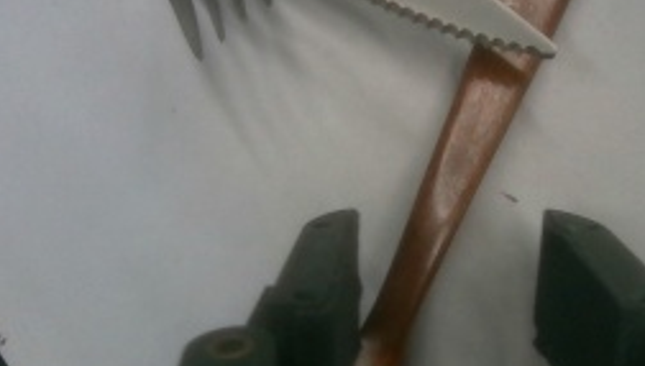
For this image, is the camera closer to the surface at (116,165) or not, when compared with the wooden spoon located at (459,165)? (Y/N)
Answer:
N
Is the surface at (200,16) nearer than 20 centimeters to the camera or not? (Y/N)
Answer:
Y
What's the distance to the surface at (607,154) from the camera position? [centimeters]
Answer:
~10.9 centimeters
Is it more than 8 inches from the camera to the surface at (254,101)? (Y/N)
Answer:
N
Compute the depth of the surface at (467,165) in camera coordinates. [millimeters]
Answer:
~108 millimeters
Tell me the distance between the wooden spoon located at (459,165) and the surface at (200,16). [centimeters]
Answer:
~6.9 centimeters
